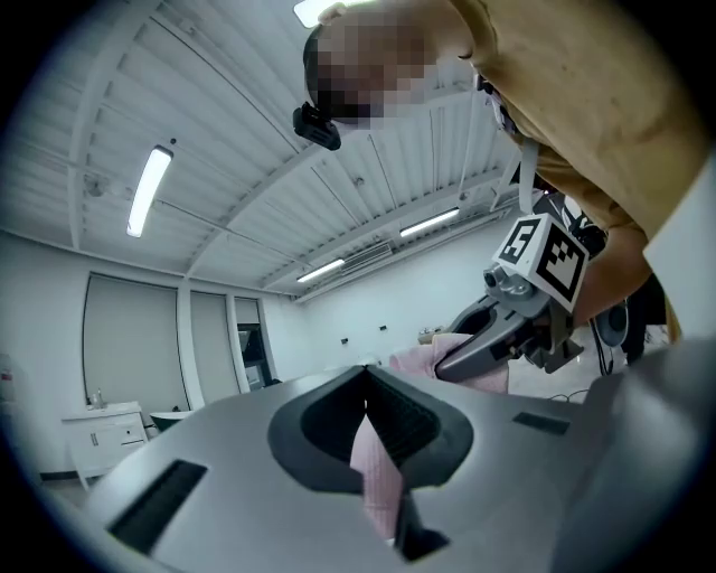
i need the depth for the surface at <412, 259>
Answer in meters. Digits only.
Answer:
4.096
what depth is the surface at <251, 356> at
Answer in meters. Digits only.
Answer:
3.131
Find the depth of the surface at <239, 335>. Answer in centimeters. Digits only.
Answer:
306.4
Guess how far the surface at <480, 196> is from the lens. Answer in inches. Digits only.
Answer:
113.2
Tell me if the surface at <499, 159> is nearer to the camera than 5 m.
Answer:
Yes.
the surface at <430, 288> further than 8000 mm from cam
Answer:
No.
